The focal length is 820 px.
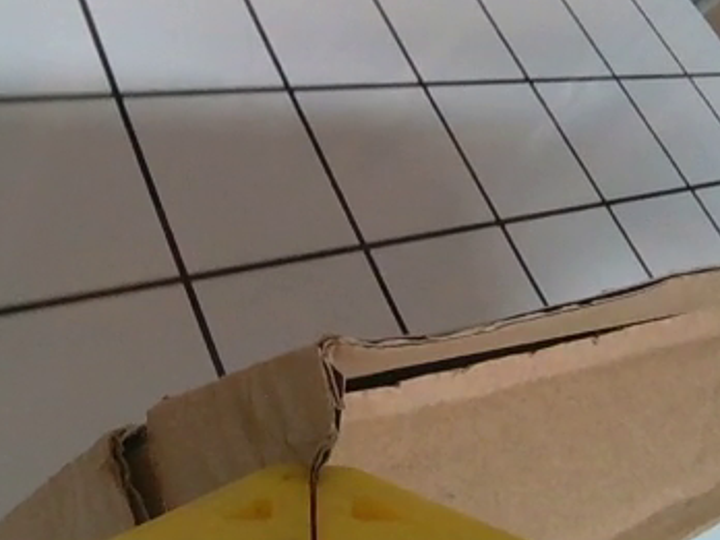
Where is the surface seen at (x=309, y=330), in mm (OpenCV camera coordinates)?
(-23, 27, 369)

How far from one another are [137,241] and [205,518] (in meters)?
0.28

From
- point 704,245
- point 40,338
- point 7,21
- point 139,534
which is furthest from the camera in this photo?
point 704,245

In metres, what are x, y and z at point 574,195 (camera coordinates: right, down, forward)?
(0.133, -0.047, 0.520)

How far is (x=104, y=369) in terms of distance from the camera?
312 mm

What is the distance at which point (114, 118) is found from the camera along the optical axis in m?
0.37

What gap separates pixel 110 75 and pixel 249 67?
3.17 inches

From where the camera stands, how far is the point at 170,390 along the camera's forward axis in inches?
12.65

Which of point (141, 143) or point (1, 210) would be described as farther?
point (141, 143)

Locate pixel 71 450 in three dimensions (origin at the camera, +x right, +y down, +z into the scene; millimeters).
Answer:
(-104, 65, 291)

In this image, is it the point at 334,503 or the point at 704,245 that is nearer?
the point at 334,503

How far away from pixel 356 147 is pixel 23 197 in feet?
0.60

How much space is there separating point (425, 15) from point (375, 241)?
0.659 ft

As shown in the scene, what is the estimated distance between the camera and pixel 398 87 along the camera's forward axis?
48.7cm

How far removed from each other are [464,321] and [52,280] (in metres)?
0.20

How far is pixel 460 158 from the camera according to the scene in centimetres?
48.4

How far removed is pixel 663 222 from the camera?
0.56 m

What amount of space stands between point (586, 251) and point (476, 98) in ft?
0.38

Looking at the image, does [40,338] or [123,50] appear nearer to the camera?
[40,338]

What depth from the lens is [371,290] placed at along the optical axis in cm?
39.9

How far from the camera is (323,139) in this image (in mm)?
433

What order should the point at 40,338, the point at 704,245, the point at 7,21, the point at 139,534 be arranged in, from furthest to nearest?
the point at 704,245 > the point at 7,21 > the point at 40,338 > the point at 139,534

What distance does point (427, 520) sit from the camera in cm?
8.0
